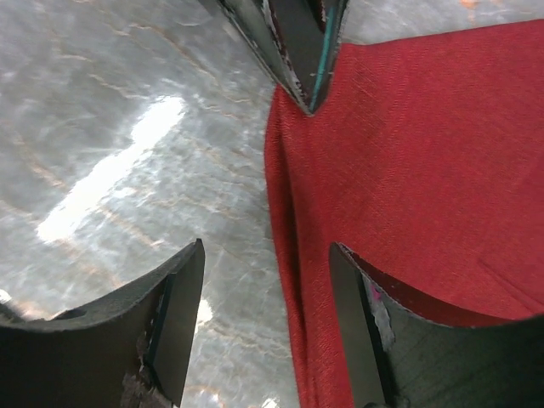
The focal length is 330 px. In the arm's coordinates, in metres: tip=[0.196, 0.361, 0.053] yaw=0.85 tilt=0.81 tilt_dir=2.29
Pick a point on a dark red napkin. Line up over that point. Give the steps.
Dark red napkin: pixel (416, 167)
Where the gripper would land: (257, 237)
Offset right in the picture ≈ 0.093 m
Offset up in the picture ≈ 0.038 m
Picture right, in the arm's axes = (cos(yaw), sin(yaw)) = (cos(0.85), sin(0.85)) = (0.660, 0.751)
Picture up, in the arm's axes = (-sin(yaw), cos(yaw)) = (-0.751, 0.660)
Move = offset right * picture right + offset up * picture up = 0.093 * (0.660, 0.751) + 0.038 * (-0.751, 0.660) = (0.033, 0.095) m
Goal = tip + move = (0.196, 0.361) + (0.033, 0.095) = (0.229, 0.456) m
Length of the move = sqrt(0.033^2 + 0.095^2) = 0.101 m
Lined up to begin with (within 0.02 m)? 0.101 >= 0.02, so no
